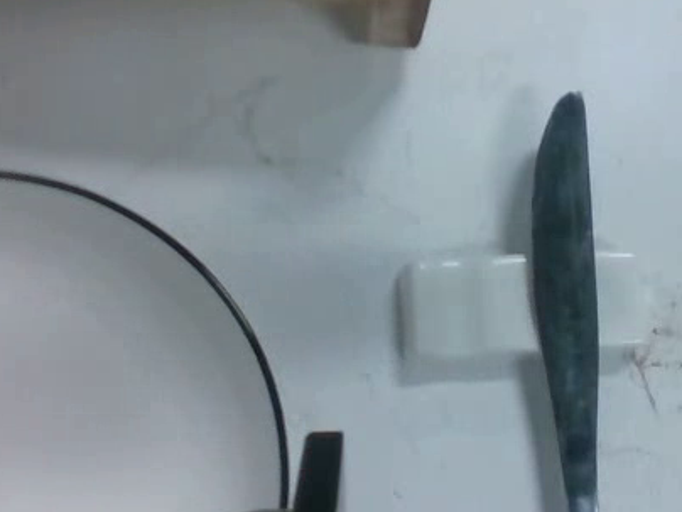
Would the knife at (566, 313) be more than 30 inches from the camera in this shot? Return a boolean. False
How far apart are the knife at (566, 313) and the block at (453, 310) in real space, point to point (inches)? 1.3
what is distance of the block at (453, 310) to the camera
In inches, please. 11.7
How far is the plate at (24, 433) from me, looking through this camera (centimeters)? 30.1
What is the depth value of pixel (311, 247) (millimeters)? 316
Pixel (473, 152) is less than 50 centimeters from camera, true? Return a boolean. True
